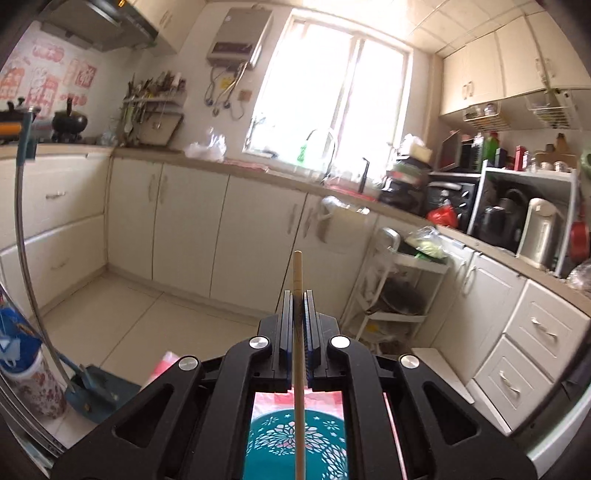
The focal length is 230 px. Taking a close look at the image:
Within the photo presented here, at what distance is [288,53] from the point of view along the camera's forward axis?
4.414 ft

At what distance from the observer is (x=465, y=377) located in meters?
0.607

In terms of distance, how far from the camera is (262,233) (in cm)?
109.4

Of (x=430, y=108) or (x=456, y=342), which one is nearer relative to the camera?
(x=456, y=342)

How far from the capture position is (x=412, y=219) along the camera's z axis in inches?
43.31

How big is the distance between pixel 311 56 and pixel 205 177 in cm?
134.3

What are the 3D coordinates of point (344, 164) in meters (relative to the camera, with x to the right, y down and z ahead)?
(0.382, -0.575, 1.637)

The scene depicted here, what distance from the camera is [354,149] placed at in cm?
160.9

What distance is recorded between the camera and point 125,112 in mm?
1150

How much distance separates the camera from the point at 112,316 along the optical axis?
83.1cm

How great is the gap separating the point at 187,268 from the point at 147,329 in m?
0.401

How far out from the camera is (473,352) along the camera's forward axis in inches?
24.72

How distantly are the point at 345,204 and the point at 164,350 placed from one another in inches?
42.38

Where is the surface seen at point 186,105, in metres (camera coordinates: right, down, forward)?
(-0.801, -1.006, 1.340)

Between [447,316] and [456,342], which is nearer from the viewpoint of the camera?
[456,342]

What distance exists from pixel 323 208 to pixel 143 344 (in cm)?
104.2

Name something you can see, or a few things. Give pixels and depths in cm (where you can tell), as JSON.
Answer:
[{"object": "white shelf rack", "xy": [399, 292], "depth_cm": 107.6}, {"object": "teal cut-out basket", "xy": [321, 439]}, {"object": "dustpan", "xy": [96, 395]}]

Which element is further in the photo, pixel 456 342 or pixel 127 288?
pixel 127 288
